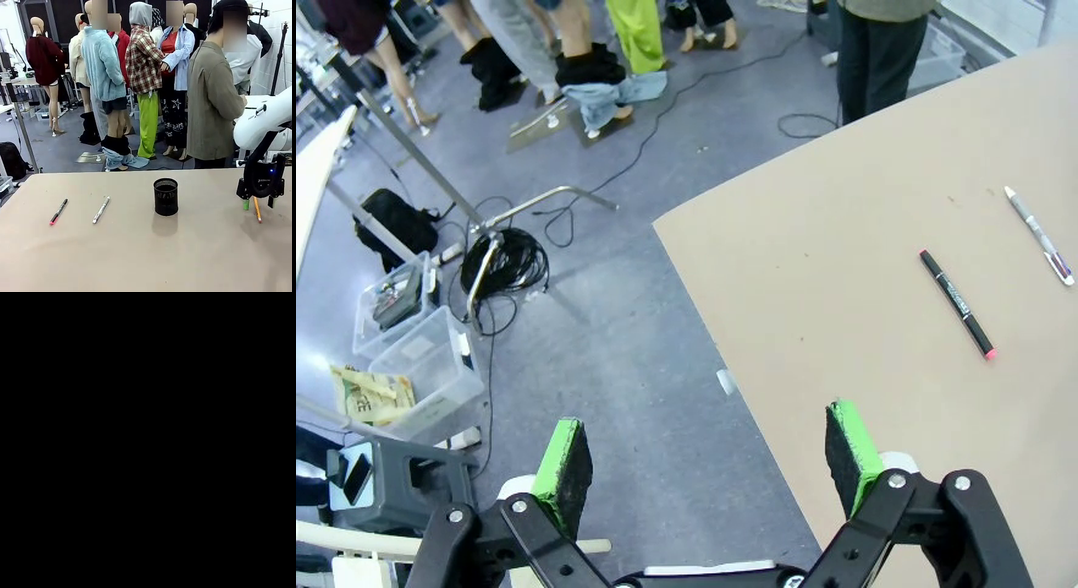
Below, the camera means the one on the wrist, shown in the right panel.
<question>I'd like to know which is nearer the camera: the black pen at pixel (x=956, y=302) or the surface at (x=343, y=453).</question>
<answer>black pen at pixel (x=956, y=302)</answer>
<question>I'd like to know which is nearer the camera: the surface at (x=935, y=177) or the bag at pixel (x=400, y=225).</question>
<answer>surface at (x=935, y=177)</answer>
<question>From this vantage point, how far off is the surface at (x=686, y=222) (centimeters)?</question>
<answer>51.7</answer>
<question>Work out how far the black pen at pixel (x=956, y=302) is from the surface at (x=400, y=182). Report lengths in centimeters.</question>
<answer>321.3</answer>
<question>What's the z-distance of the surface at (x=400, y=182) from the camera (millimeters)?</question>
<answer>2541</answer>
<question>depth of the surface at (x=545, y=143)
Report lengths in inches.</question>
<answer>85.9</answer>
